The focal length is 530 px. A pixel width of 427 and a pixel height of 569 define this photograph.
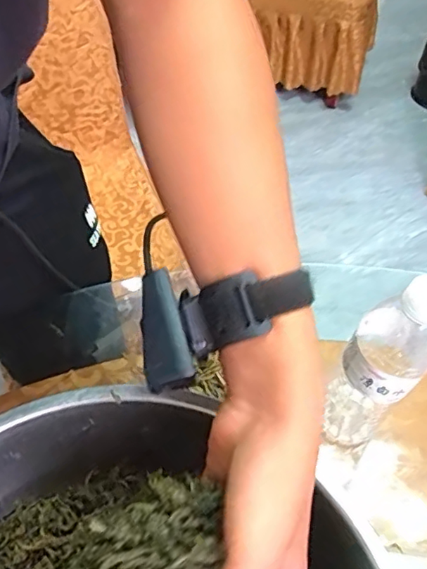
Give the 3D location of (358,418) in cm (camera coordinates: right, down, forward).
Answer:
(14.1, 13.1, 51.8)

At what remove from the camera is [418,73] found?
2.275 m

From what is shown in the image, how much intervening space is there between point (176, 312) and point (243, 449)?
8.6 cm

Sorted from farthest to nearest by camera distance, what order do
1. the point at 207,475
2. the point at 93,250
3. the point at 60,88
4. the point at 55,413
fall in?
the point at 60,88, the point at 93,250, the point at 55,413, the point at 207,475

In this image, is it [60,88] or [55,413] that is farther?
[60,88]

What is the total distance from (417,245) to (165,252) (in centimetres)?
99.7

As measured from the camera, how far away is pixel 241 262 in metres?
0.284

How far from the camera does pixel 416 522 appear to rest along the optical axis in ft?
1.522

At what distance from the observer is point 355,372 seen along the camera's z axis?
1.379 ft

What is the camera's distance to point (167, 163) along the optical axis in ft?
0.989

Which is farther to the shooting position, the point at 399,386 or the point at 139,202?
the point at 139,202

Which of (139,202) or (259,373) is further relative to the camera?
(139,202)

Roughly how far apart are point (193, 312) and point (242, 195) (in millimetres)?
73

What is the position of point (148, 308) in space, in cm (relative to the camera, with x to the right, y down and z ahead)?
(-3.9, 1.4, 31.5)

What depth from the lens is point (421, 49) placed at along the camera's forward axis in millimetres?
2278

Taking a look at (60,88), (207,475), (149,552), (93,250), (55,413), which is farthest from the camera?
(60,88)

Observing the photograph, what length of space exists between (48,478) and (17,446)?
53mm

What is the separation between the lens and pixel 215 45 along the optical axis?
28.1 centimetres

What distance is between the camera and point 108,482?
41.1 centimetres

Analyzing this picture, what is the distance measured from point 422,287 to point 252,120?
0.165m

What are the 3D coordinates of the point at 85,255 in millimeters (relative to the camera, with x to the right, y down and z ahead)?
(-152, -34, 631)

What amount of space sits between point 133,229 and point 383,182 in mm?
1121

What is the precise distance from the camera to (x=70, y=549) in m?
0.375
